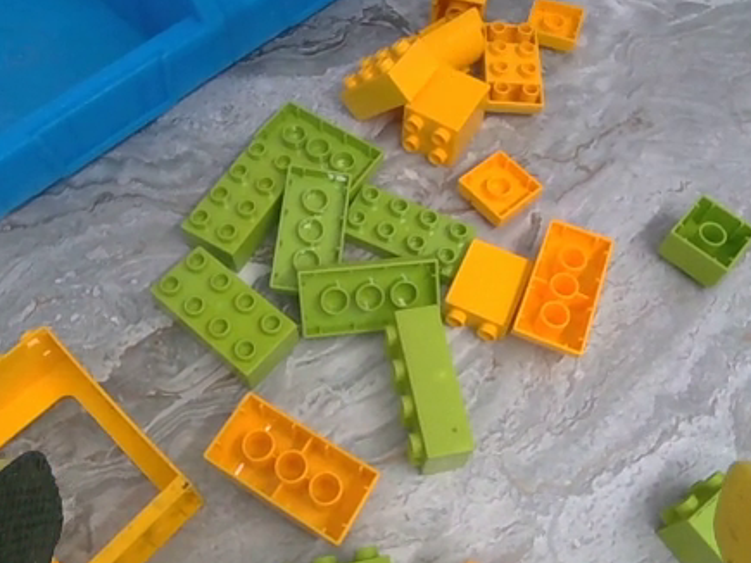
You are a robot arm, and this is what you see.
A crop window is centered on the lime-green studded plastic brick at column 202, row 294. To re-center it on the green lego at column 705, row 244, which way should it slide, left or right? Format: JSON
Answer: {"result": "right"}
A hand sweeping in sideways from the left side of the frame would come level with which one first, the green lego at column 705, row 244 or the green brick at column 434, row 408? Format: JSON
Answer: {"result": "the green brick"}
Trimming the image upward from its lower edge, which of the green lego at column 705, row 244 or the green brick at column 434, row 408 is the first to be trimmed off? Format: JSON
Answer: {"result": "the green brick"}
In a mirrored, selfie-style preview of this shot, which way from the lime-green studded plastic brick at column 202, row 294 is the green brick at column 434, row 408: left or right? Format: JSON
Answer: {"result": "left"}
If the picture loses rows of pixels from its bottom, does the lime-green studded plastic brick at column 202, row 294 outlast the green brick at column 434, row 408? Format: JSON
Answer: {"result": "yes"}
